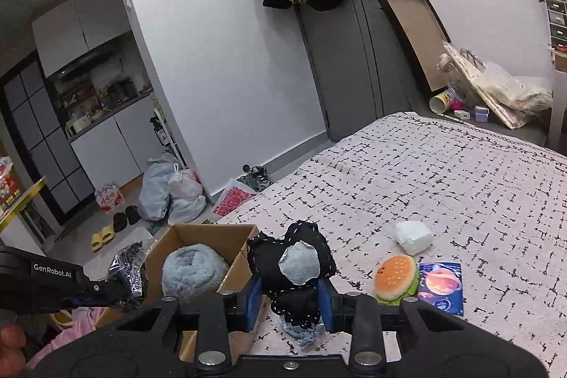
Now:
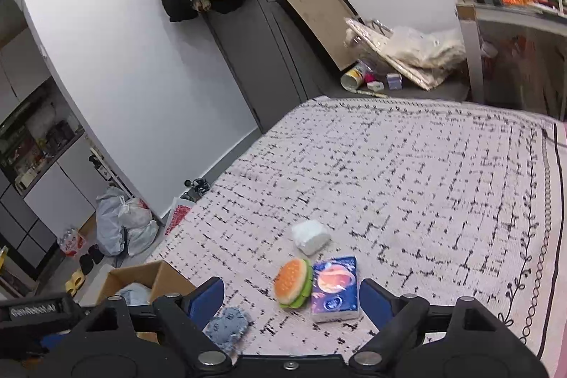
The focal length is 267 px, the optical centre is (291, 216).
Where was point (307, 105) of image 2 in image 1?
[398, 116]
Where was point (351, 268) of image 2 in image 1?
[458, 274]
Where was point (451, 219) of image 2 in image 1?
[541, 247]
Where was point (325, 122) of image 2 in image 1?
[419, 136]
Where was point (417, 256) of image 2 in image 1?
[513, 275]
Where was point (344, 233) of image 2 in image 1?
[445, 241]
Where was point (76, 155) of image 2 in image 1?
[135, 114]
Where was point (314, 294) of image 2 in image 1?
[421, 293]
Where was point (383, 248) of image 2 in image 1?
[482, 262]
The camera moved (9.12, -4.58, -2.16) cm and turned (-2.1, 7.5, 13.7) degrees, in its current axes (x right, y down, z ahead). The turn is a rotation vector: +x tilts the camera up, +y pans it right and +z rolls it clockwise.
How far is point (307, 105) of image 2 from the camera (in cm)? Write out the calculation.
Match in image 1: (398, 116)
Lens distortion: too large to triangulate
Estimated depth ≈ 70.6 cm
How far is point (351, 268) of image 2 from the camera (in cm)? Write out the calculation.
Match in image 1: (458, 274)
Lens distortion: too large to triangulate
Estimated depth ≈ 29.2 cm
